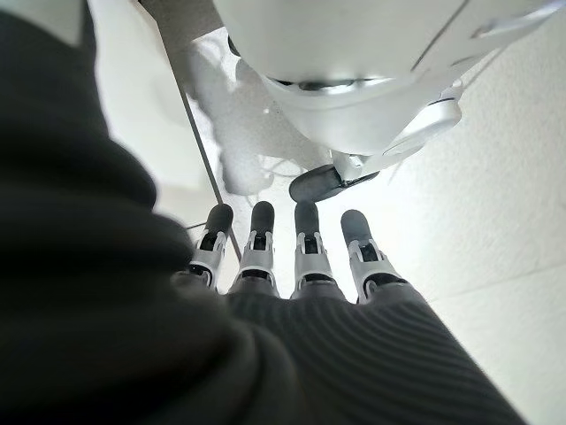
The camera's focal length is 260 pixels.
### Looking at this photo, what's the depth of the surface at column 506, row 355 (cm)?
It's about 44.9 cm away.

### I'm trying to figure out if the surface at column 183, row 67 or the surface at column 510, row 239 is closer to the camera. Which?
That's the surface at column 510, row 239.

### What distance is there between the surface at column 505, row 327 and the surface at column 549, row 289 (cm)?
I'd say 9.5 cm.

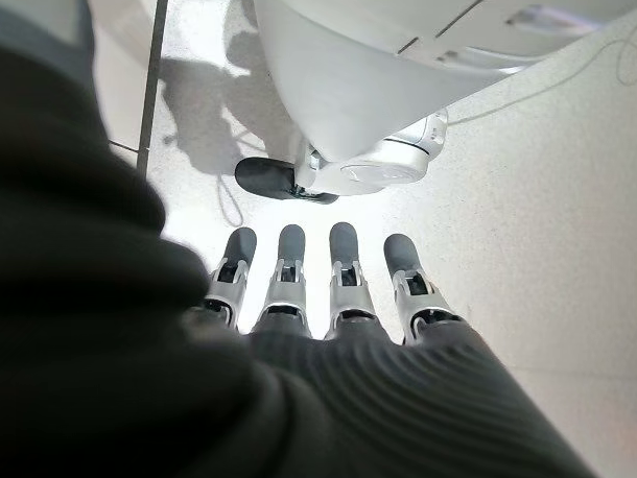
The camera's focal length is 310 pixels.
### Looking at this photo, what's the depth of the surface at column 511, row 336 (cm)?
It's about 57.9 cm away.

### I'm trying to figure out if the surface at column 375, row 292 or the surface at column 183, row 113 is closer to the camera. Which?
That's the surface at column 183, row 113.

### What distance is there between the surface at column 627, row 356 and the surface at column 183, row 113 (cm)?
I'd say 90.4 cm.

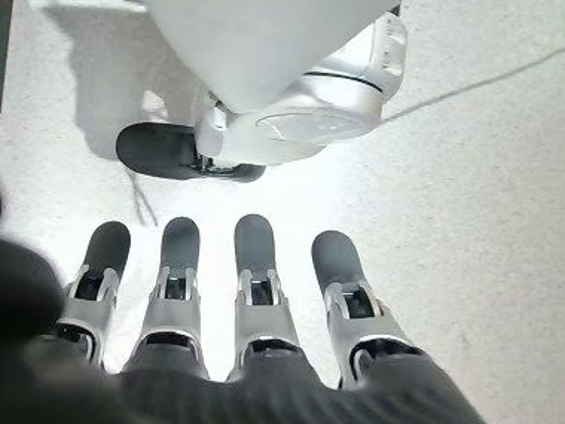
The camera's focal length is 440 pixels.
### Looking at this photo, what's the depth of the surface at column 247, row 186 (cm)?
It's about 50.4 cm away.

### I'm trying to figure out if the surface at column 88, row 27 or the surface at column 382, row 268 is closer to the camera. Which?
That's the surface at column 88, row 27.

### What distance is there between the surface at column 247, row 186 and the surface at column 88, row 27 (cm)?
I'd say 24.6 cm.

